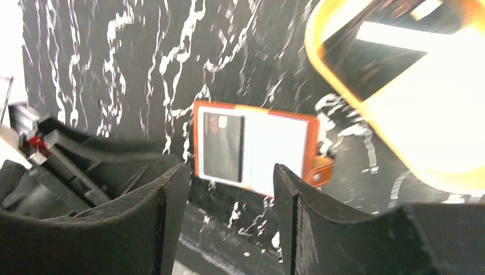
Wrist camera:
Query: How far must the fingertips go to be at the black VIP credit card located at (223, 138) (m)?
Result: 0.153 metres
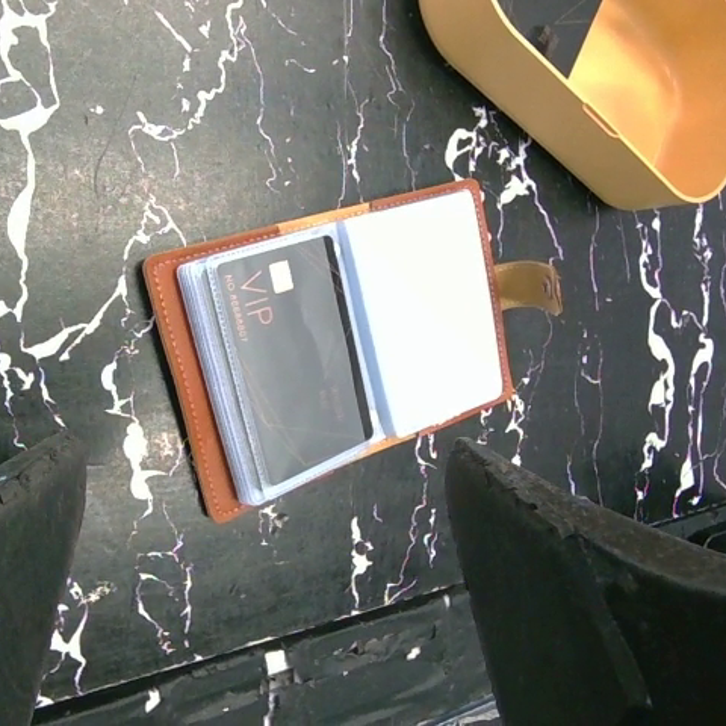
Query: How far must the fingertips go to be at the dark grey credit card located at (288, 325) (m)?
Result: 0.103 metres
